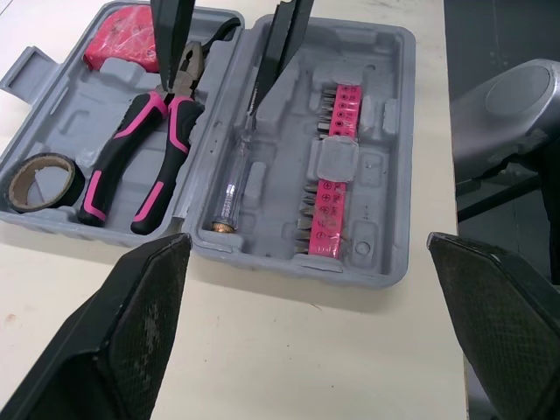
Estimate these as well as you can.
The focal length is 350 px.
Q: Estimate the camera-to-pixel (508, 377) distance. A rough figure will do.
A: 7 cm.
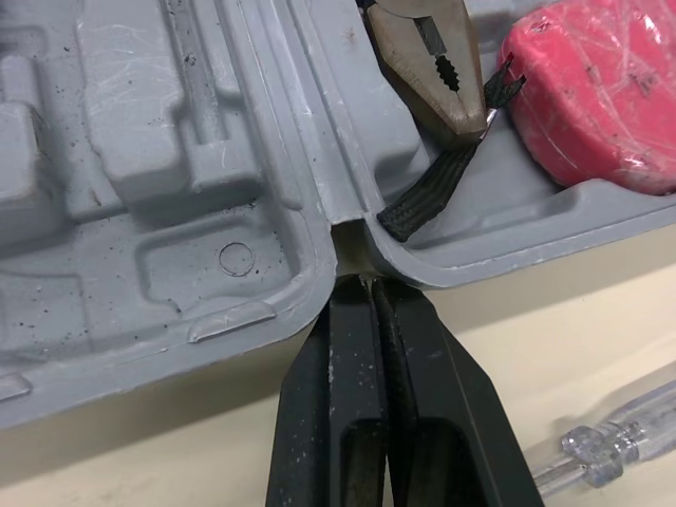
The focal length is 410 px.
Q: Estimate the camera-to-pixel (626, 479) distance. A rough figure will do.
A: 10 cm.
